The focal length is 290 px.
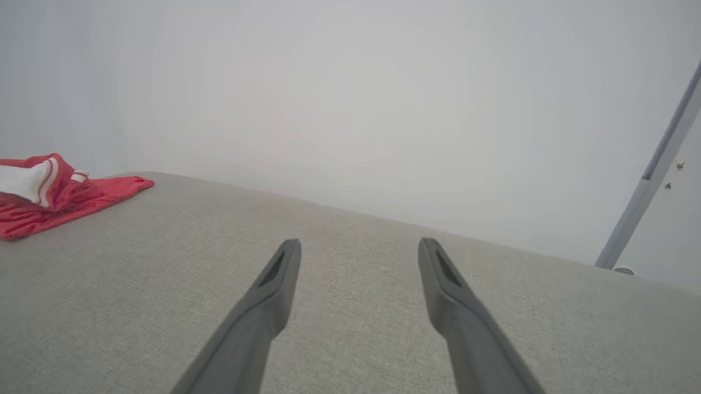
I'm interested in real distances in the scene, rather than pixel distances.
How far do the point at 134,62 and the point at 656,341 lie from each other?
1.01 metres

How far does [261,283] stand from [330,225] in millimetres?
331

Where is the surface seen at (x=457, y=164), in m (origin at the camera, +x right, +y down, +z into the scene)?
(0.202, -0.060, 0.548)

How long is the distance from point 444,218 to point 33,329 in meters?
0.60

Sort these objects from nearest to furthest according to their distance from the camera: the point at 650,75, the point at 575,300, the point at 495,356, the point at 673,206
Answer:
the point at 495,356 → the point at 575,300 → the point at 650,75 → the point at 673,206

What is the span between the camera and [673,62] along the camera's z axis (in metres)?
0.40

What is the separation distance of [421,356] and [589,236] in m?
0.48

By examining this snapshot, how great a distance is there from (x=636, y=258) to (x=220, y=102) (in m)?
0.93

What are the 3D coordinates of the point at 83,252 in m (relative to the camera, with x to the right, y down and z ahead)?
(-0.320, 0.067, 0.341)

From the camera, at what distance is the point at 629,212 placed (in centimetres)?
53.0

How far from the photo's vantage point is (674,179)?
1.601 feet

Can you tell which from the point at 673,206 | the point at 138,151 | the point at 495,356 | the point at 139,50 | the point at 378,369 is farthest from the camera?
the point at 138,151

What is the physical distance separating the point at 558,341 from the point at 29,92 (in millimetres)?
1115

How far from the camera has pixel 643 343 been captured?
0.880 ft

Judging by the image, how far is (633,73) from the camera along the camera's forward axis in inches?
16.47

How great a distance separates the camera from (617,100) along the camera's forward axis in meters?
0.44

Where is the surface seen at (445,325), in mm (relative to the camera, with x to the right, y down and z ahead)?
(26, 35, 79)

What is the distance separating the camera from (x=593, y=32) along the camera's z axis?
41.4 cm

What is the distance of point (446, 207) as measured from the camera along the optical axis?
586mm

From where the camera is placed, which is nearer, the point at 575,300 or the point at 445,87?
the point at 575,300

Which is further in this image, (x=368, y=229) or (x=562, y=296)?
(x=368, y=229)

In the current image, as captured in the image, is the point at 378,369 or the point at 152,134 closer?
the point at 378,369

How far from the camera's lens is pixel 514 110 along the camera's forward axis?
0.49 metres
